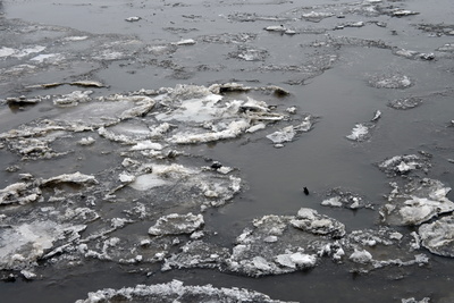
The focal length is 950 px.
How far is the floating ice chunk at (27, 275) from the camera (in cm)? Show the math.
Opposite edges: (20, 271), (35, 278)
True span ~ 34.9 cm
Span in the image = sqrt((35 - 20)**2 + (278 - 271)**2) = 17 px
Distance from the camera = focal length * true span / span in the image = 950 * 34.9 / 17 = 1950.3 cm
